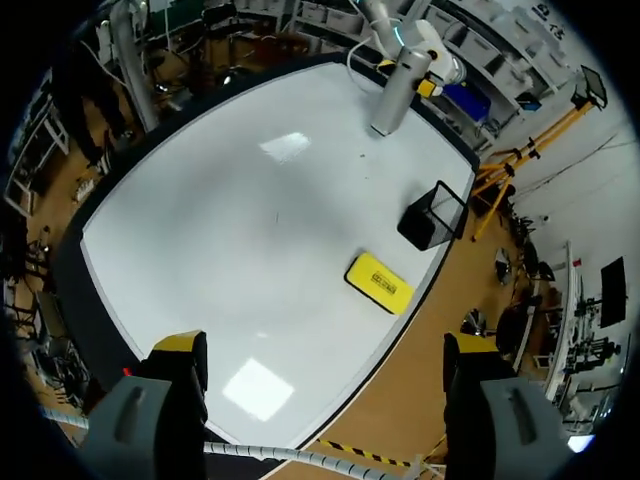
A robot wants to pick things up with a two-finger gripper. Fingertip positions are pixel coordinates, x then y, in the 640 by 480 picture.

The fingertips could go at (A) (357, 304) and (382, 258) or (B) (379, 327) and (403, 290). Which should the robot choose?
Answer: A

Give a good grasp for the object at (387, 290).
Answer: [[374, 313], [390, 267]]

